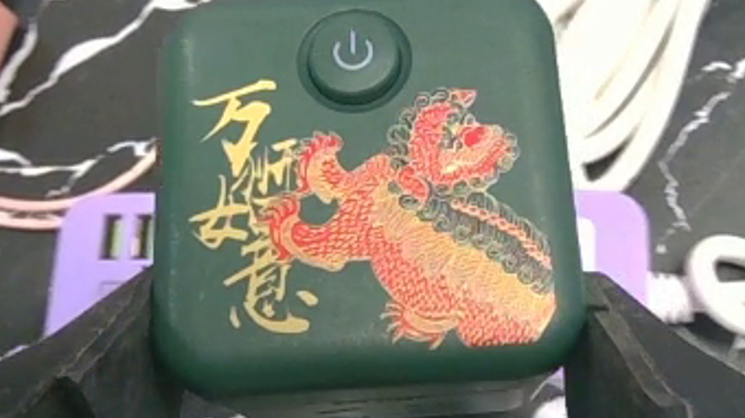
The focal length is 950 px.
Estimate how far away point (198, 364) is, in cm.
11.9
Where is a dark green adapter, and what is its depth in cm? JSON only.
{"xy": [367, 195], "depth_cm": 12.4}
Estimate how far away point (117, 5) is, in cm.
31.5
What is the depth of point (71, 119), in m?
0.305
